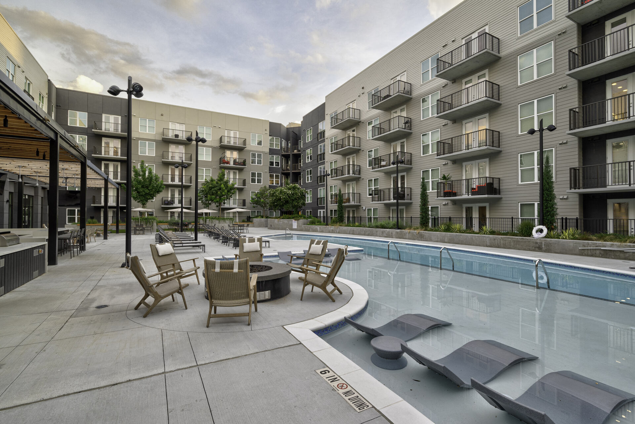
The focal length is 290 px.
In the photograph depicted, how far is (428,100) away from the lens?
74.3 feet

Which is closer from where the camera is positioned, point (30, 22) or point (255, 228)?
point (30, 22)

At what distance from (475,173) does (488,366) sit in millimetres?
18288

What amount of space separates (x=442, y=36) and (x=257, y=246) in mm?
22547

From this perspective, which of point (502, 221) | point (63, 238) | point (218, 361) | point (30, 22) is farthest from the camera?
point (30, 22)

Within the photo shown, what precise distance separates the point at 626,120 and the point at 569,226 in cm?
506

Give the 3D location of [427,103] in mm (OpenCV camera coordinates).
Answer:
(8622, -8505, 22688)

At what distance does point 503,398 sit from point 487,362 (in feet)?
4.36

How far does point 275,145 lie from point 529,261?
4022 cm

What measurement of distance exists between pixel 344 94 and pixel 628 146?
24.4m

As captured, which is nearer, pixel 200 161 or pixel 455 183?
pixel 455 183

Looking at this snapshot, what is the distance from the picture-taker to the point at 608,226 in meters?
13.3

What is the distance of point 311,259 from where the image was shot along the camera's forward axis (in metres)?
7.05

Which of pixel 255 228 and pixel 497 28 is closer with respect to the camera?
pixel 497 28

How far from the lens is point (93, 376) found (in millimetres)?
2828

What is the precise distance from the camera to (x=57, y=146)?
8922 mm

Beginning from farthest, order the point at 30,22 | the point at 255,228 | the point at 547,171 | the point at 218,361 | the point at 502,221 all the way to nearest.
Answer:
1. the point at 255,228
2. the point at 30,22
3. the point at 502,221
4. the point at 547,171
5. the point at 218,361

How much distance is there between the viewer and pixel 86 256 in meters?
11.1

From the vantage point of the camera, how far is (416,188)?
23.2 metres

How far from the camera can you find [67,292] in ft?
19.7

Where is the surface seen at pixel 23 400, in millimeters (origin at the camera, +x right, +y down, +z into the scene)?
(-2475, 1591, 2438)

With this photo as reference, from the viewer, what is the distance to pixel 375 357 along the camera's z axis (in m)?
3.68

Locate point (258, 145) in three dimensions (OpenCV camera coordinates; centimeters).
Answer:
(-890, -1003, 4388)
